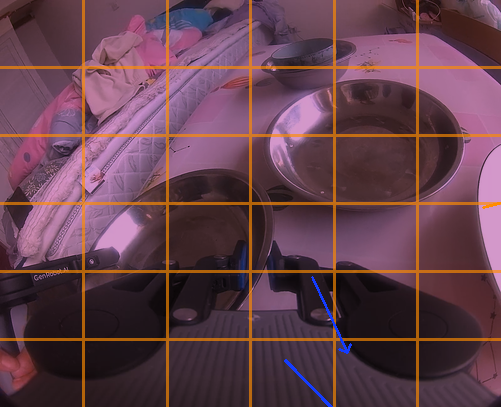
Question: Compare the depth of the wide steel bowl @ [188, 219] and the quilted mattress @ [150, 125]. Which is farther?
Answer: quilted mattress

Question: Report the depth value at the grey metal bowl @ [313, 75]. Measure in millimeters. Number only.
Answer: 311

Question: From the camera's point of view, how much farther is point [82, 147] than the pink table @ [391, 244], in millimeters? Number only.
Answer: 303

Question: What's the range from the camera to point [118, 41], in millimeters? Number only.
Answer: 743

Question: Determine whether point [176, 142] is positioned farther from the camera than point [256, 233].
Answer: Yes.

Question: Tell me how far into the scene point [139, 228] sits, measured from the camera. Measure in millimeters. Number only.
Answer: 212

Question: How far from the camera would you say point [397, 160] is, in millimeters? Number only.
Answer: 192

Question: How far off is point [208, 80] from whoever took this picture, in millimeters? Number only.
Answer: 888

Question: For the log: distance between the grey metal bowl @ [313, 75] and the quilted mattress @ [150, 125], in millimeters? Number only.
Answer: 526

